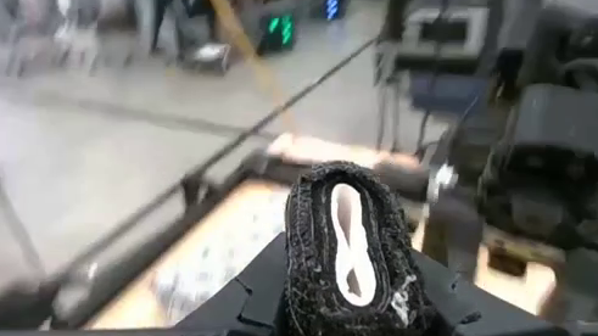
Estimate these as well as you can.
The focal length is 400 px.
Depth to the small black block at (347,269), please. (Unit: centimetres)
6.9 cm

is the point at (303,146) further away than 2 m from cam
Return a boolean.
false

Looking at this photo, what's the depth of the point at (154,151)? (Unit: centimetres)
272.4 cm

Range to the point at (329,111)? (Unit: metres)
3.164 m

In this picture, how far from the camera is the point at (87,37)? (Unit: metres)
4.680 m

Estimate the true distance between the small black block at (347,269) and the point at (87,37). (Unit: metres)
5.499 m

